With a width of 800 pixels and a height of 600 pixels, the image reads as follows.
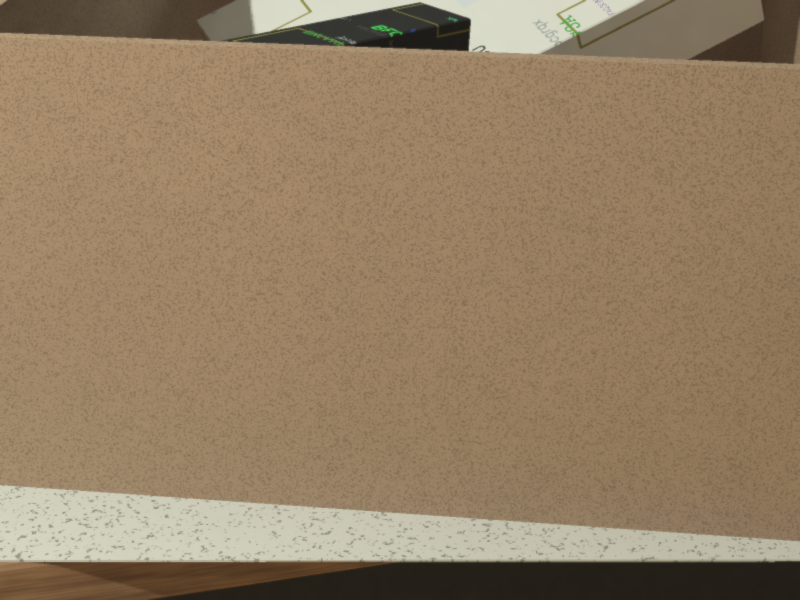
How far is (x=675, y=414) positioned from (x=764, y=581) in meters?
1.149

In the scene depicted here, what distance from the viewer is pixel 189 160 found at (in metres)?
0.762

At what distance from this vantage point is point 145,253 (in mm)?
783

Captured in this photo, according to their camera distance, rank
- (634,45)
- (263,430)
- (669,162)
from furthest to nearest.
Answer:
(634,45) > (263,430) > (669,162)

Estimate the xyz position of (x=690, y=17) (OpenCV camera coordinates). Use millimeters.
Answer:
(165, -160, 1000)

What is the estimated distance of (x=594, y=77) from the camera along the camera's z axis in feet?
2.377

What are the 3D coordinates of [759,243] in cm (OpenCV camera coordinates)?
(15.2, -2.4, 74.4)

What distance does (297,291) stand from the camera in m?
0.781

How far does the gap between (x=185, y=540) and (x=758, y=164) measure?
0.995ft

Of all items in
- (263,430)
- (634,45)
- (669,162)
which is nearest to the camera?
(669,162)

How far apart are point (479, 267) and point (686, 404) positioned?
0.364ft

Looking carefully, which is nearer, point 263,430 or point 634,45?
point 263,430

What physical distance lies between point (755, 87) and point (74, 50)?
286 mm

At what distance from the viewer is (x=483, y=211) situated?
2.474 ft

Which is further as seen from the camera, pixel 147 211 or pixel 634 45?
pixel 634 45

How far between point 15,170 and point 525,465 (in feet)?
0.864

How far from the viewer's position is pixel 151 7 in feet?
3.478

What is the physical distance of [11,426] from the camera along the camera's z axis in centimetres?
82.8

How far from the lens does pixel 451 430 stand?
0.798 meters

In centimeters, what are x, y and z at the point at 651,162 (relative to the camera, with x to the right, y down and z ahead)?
(10.5, -5.7, 73.6)

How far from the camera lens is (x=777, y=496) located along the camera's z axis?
0.790 metres

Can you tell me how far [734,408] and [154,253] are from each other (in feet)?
0.871
